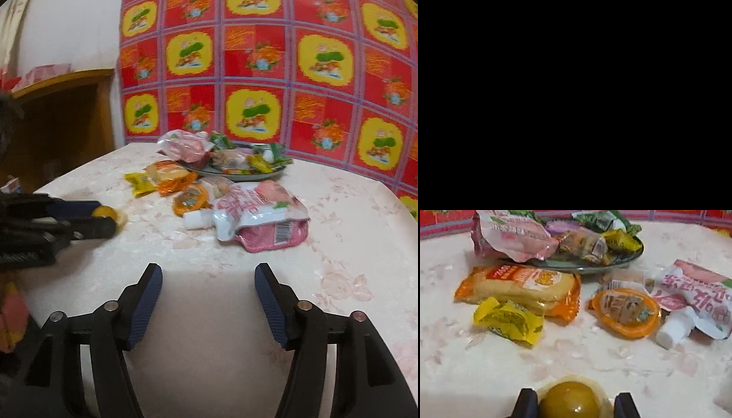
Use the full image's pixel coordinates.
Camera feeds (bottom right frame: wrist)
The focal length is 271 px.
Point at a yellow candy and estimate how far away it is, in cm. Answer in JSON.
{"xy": [507, 318], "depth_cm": 16.2}
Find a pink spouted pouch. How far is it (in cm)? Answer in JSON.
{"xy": [702, 300], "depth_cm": 17.6}
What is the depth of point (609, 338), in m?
0.178
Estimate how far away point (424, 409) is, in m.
0.121
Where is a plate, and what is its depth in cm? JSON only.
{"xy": [629, 258], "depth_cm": 25.9}
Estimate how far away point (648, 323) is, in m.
0.175
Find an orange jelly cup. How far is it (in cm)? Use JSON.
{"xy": [626, 310], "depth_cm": 17.8}
